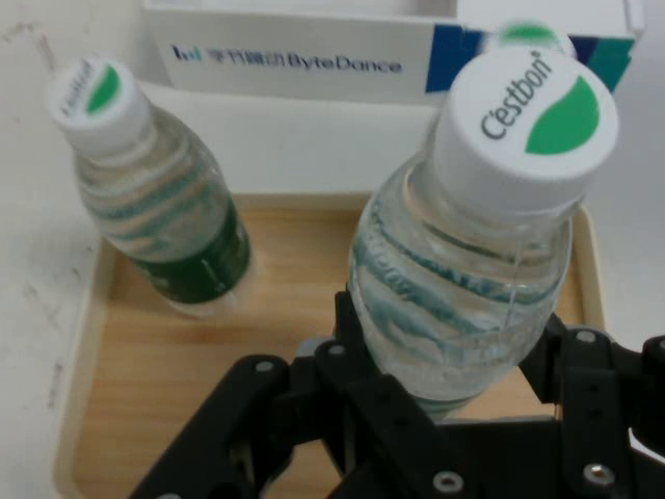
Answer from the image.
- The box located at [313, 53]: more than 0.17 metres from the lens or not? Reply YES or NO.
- YES
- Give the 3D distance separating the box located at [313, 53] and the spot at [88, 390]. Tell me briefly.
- I get 0.246 metres.
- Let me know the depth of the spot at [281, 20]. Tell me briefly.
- The spot at [281, 20] sits about 0.380 metres away.
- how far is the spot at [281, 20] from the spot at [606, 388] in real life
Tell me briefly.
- My estimate is 0.320 metres.
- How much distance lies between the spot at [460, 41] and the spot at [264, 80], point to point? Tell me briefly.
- Roughly 0.134 metres.
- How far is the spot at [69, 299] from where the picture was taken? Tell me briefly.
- The camera is 0.391 metres from the spot at [69, 299].
